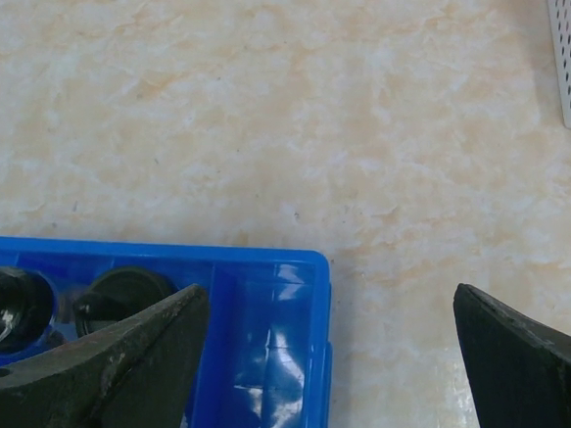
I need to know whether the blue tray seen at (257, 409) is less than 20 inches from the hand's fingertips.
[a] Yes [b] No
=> a
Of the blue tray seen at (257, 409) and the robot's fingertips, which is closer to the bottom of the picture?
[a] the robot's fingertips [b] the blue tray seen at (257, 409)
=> b
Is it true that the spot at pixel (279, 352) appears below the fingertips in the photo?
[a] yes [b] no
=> a
